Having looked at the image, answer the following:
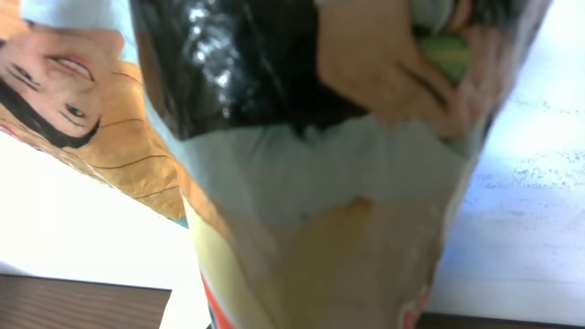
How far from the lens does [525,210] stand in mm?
141

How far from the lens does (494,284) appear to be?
0.178 m

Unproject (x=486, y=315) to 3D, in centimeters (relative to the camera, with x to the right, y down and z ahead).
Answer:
(13.6, 10.5, 20.2)

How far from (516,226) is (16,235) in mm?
423

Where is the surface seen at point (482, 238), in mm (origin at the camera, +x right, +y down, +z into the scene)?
(103, 40, 158)

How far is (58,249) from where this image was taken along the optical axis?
29.6cm

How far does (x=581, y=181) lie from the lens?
0.413ft

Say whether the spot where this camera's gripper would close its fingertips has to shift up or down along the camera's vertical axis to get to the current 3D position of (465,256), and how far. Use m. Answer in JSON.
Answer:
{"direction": "down", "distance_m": 0.019}

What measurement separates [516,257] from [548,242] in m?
0.017

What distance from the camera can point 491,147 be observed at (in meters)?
0.125

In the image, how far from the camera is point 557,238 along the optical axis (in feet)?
0.482

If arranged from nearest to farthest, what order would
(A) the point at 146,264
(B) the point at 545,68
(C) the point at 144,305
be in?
(B) the point at 545,68 < (A) the point at 146,264 < (C) the point at 144,305

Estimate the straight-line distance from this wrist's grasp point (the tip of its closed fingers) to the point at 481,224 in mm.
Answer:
115

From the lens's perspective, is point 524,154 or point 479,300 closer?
point 524,154

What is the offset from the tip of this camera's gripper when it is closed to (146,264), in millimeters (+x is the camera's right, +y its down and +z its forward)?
(-130, 58, 174)

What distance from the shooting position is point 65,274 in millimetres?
345

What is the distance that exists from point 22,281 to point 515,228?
1.704ft

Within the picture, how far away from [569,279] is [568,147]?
0.093 meters

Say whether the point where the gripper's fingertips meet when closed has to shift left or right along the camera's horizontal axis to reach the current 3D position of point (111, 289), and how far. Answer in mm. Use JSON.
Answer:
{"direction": "left", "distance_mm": 197}

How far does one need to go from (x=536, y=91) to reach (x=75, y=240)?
34.9cm

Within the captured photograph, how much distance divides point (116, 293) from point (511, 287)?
0.356m

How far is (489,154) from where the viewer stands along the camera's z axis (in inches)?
5.02

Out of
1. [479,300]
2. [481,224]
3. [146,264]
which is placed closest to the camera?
[481,224]

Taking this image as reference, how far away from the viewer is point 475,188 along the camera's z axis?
139 millimetres

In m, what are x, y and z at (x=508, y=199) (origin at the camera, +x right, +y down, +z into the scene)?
(0.104, 0.017, 0.139)

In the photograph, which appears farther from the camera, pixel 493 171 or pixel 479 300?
pixel 479 300

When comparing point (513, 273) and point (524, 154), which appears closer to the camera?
point (524, 154)
